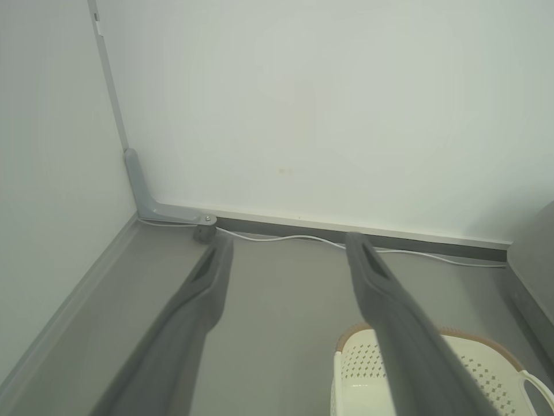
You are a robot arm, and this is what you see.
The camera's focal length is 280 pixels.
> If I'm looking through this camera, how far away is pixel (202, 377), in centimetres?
approximately 49.3cm
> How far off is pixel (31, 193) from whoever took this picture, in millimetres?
approximately 454mm
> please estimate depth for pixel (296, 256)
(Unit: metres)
approximately 0.753m
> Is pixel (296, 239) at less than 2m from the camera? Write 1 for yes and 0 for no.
1
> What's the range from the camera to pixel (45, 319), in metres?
approximately 0.500m
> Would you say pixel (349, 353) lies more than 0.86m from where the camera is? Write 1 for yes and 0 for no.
0
